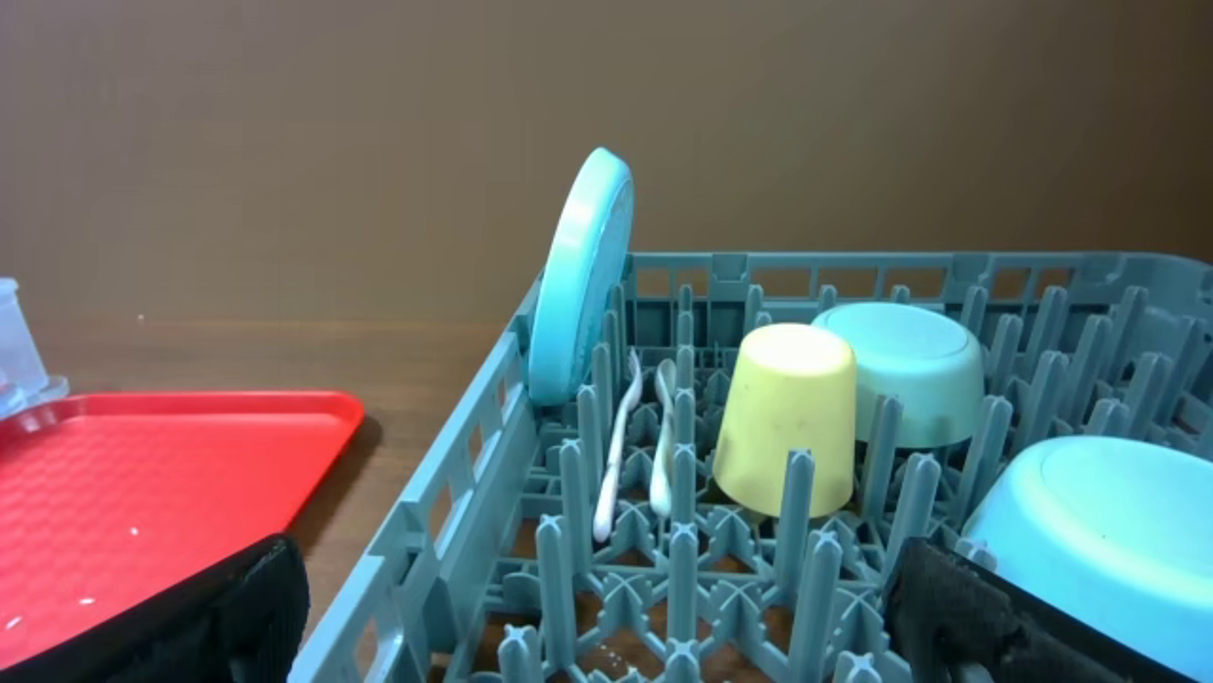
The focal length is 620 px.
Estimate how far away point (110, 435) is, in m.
0.48
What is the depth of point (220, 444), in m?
0.46
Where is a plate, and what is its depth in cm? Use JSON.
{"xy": [577, 285], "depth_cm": 34.7}
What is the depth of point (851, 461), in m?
0.32
